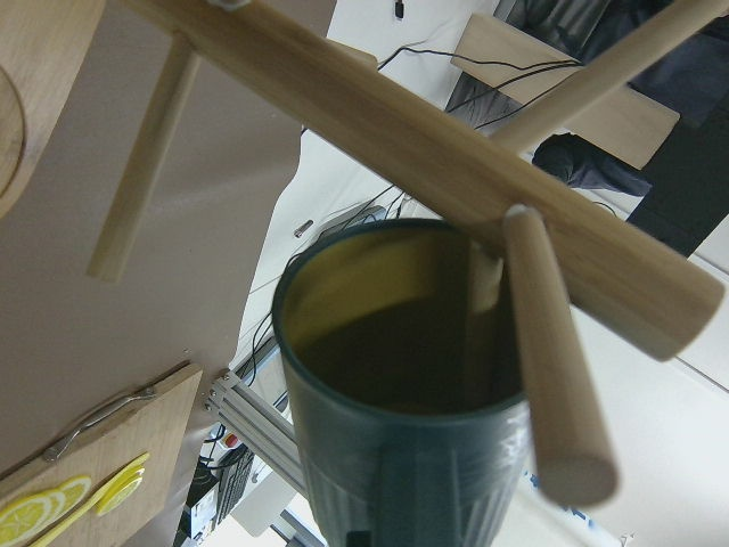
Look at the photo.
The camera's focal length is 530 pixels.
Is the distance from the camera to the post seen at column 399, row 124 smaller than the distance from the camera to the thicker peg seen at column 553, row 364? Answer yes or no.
No
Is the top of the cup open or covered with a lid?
The top of the cup is open, with no lid on it.
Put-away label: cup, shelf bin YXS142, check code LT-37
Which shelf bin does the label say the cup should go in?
The label says the cup should go in shelf bin YXS142.
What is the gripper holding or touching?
The gripper's fingers can't be seen in this photo, so it isn't clear whether it is holding or touching anything.
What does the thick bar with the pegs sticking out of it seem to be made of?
Light-coloured wood
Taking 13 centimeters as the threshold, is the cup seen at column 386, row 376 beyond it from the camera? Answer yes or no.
Yes
